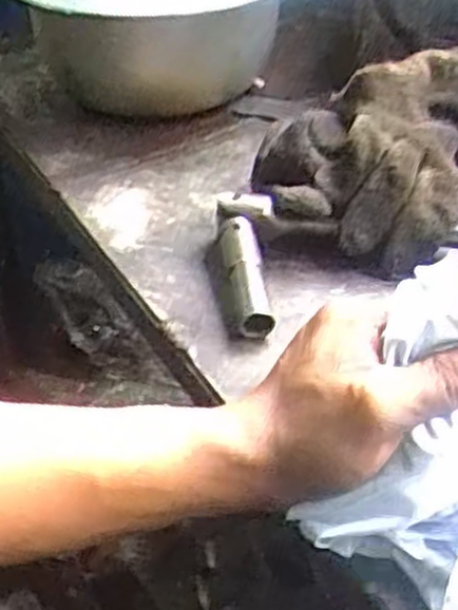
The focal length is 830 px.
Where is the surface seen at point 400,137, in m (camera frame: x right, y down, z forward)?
(0.096, -0.093, 0.482)

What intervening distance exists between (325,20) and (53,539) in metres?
0.486

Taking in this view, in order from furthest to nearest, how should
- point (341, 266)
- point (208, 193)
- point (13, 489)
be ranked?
1. point (208, 193)
2. point (341, 266)
3. point (13, 489)

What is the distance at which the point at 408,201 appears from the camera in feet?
1.560

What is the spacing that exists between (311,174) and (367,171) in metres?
0.038

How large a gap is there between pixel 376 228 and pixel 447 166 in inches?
2.05

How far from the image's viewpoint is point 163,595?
2.402 ft

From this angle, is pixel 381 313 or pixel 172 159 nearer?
pixel 381 313

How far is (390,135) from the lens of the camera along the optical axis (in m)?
0.483

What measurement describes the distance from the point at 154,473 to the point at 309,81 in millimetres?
440

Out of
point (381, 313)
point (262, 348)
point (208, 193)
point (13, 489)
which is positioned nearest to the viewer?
point (13, 489)

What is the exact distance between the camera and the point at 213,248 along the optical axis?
498 millimetres

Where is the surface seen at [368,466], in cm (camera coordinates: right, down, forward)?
(5.3, 6.2, 31.8)

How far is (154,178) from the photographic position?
1.877 ft

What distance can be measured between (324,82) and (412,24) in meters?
0.080

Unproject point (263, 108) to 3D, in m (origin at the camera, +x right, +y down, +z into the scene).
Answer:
(0.025, -0.143, 0.625)

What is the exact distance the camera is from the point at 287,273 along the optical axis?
0.498 meters

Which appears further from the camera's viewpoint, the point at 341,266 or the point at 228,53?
the point at 228,53

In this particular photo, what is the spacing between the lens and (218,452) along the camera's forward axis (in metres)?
0.322

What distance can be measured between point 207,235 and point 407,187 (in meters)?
0.122

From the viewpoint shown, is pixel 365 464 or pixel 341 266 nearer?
pixel 365 464

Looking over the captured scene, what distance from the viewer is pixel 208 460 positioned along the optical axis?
12.59 inches

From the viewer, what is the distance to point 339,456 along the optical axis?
1.035 feet
